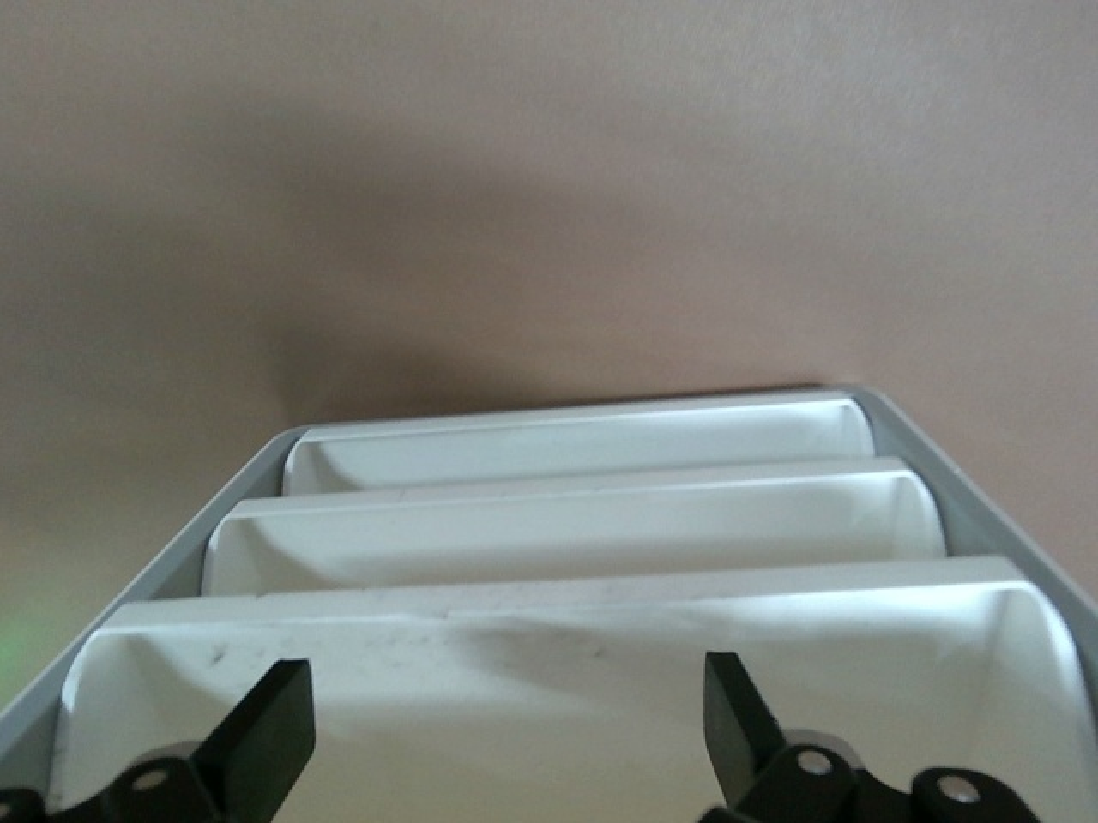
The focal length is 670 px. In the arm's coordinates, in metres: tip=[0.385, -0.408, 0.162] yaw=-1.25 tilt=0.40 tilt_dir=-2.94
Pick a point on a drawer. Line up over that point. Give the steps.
Drawer: at (568, 660)
Where the gripper would land: (516, 636)
Error right in the picture: about 0.014 m
Error up in the picture: about -0.007 m
Picture right, in the arm's axes = (cos(yaw), sin(yaw)) = (cos(-1.25), sin(-1.25)) = (0.315, -0.949)
Picture up, in the arm's axes = (-sin(yaw), cos(yaw)) = (0.949, 0.315)
Move = error right * picture right + error up * picture up = 0.014 * (0.315, -0.949) + (-0.007) * (0.949, 0.315) = (-0.002, -0.015) m
Goal = tip + move = (0.385, -0.408) + (-0.002, -0.015) = (0.383, -0.423) m
Distance to move = sqrt((-0.002)^2 + (-0.015)^2) = 0.015 m
Lined up before moving (within 0.02 m)? 0.015 < 0.02, so yes
